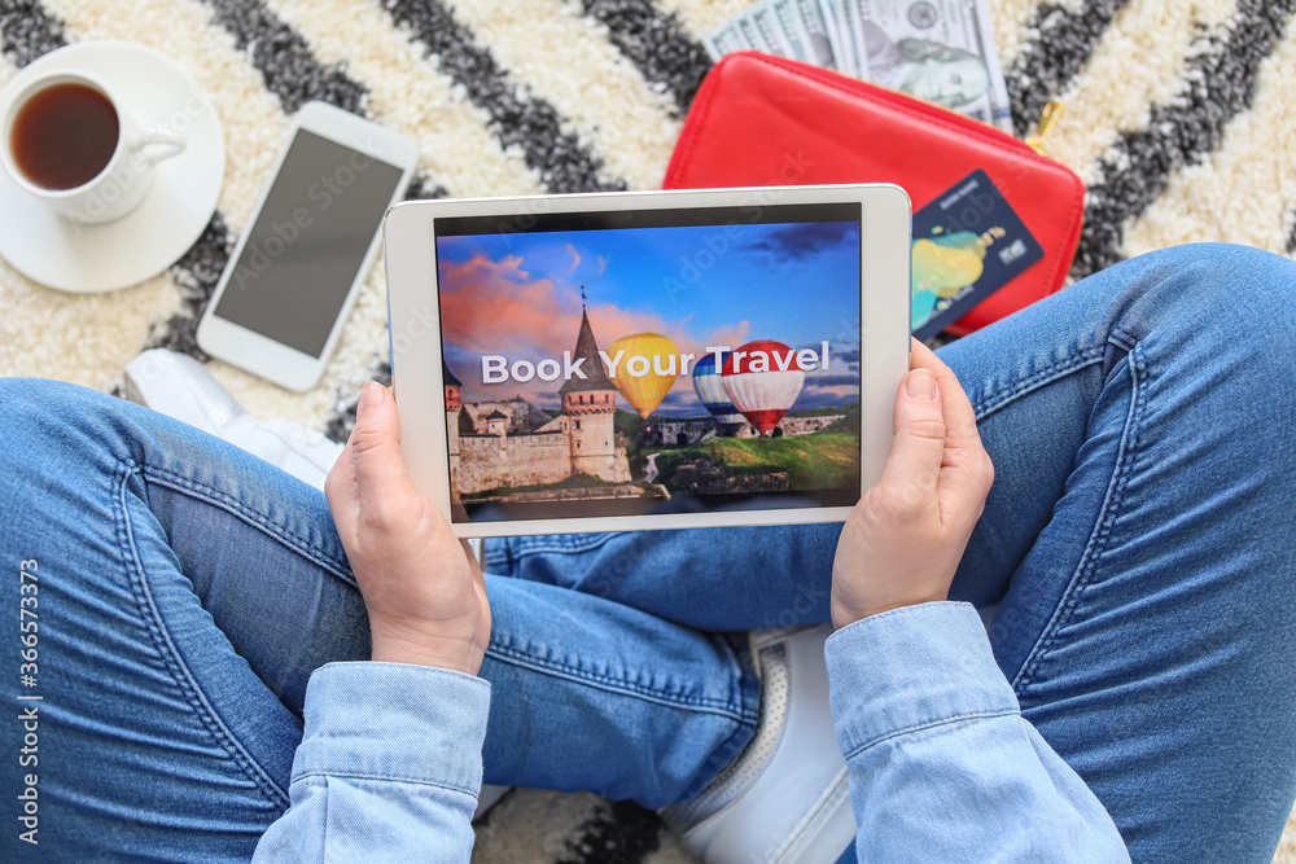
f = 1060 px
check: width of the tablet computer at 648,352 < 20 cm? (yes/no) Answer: yes
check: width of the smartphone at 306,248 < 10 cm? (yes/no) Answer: yes
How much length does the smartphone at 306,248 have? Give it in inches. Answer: That's around 5.7 in.
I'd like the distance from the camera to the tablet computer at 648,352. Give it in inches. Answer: Maybe 15.3 in.
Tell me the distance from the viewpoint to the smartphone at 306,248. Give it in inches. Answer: The depth is 22.1 in.
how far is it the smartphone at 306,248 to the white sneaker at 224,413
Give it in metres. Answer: About 0.097 m, straight-line.
